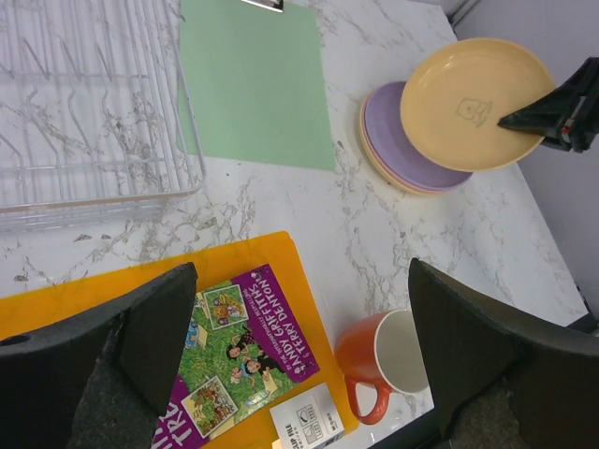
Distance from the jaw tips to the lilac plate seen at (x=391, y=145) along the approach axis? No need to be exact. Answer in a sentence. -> It's 0.37 m.
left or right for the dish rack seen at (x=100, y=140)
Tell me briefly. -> Hmm, left.
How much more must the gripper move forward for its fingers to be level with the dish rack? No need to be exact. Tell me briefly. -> 0.25 m along the approach axis.
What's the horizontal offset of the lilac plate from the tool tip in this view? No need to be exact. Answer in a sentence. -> My estimate is 0.13 m to the right.
